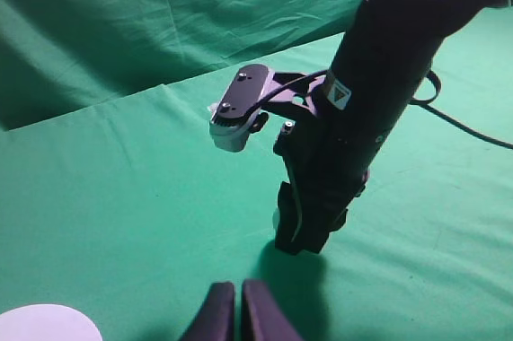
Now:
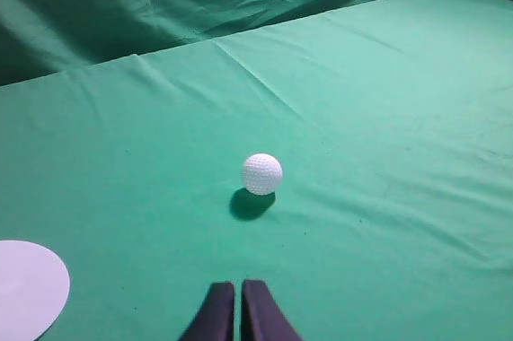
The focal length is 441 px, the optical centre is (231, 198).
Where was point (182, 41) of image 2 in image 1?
[210, 68]
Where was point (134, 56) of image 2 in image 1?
[161, 86]
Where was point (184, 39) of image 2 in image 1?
[212, 65]
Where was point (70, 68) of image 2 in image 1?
[98, 102]
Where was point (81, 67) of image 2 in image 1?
[108, 101]
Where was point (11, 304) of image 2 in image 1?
out of view
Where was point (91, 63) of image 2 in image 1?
[118, 96]
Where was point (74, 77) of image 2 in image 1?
[101, 112]
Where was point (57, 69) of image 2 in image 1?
[84, 104]
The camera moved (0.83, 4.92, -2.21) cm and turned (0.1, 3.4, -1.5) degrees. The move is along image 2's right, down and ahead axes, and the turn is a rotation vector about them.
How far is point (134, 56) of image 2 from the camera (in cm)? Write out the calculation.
Match in image 1: (161, 86)
Lens distortion: small
With the camera's turn undone = (161, 86) rotated by (-0.1, -3.4, 1.5) degrees = (137, 83)
Disparity in y = 83 − 56 = 27 px
Pixels from centre = 83 − 198 = -115 px
Depth = (focal length × move down − pixels from centre × move ahead) / disparity = (441 × 4.92 − (-115) × (-2.21)) / 27 = (2169.72 − 254.15) / 27 = 1915.57 / 27 = 70.9 cm
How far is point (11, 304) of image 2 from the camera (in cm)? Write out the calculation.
Match in image 1: out of view, so can't triangulate
Estimated depth ≈ 34.5 cm
